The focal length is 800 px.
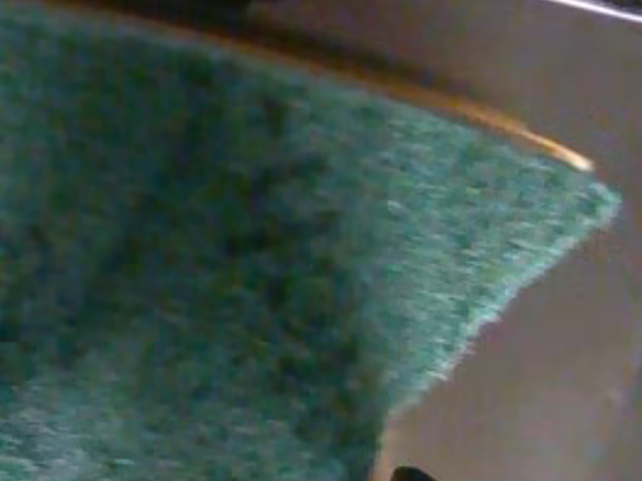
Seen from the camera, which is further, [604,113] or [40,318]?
[604,113]

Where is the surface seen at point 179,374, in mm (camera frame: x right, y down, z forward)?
(-15, 14, 82)

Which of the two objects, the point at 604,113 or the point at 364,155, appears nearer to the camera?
the point at 364,155

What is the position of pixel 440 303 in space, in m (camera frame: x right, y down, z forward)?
(0.011, 0.006, 0.082)

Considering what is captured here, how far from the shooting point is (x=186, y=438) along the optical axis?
8.5 cm

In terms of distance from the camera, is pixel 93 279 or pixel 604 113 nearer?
pixel 93 279

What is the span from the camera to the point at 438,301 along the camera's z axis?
0.269 ft

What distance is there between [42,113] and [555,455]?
9.3cm

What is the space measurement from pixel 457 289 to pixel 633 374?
2.05 inches

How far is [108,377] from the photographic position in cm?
7.3

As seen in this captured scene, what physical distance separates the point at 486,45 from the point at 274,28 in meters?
0.03

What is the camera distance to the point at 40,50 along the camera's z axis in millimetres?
62

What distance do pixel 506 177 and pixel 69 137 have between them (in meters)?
0.04

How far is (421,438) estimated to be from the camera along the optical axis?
0.12m

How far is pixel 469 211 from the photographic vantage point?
0.260 feet

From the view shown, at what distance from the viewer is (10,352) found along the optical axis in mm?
70

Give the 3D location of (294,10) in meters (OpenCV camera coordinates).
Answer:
(-0.003, -0.027, 0.093)

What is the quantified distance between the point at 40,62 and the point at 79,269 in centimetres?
1.9

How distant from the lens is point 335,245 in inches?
3.10

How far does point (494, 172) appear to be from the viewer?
7.9cm
